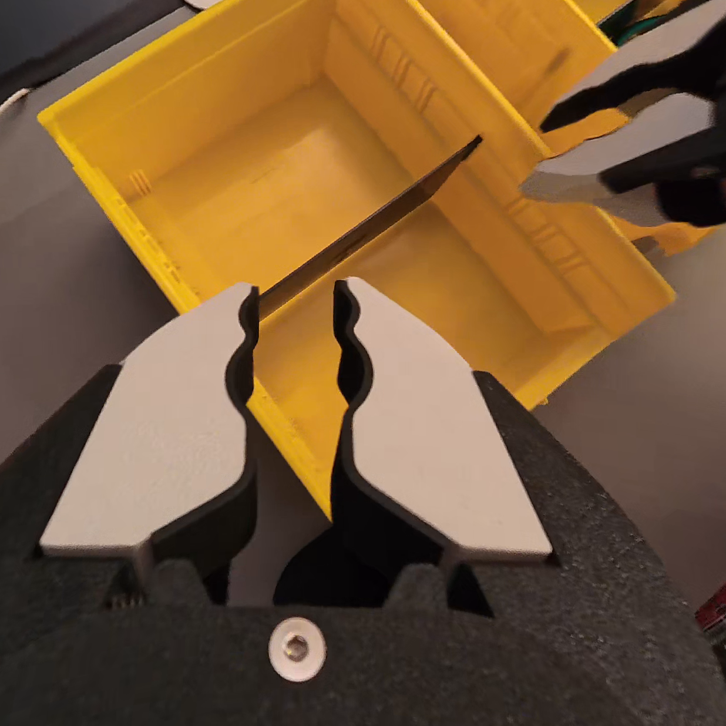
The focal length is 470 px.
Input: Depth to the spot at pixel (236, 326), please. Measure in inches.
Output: 4.0 in
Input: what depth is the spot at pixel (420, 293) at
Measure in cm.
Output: 35.3 cm
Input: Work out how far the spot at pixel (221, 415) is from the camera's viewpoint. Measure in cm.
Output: 8.2 cm
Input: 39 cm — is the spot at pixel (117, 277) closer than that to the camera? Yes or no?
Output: yes
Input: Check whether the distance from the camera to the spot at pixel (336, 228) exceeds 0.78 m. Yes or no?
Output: no
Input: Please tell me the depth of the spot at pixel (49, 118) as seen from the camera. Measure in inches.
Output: 8.5 in
